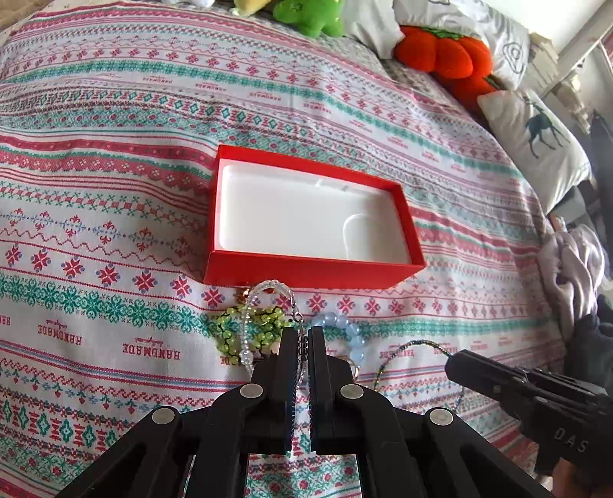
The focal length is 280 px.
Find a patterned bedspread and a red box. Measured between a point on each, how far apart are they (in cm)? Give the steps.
Patterned bedspread: pixel (120, 101), depth ≈ 21.2 cm
Red box: pixel (235, 268), depth ≈ 18.7 cm
Offset in the image plane ≈ 22.7 cm
Depth offset = 21.2 - 18.7 = 2.5 cm
Total distance = √(offset in the image plane² + depth offset²) = √(22.7² + 2.5²) = 22.8 cm
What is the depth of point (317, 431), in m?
0.067
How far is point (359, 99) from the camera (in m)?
0.388
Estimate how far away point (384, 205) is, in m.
0.269
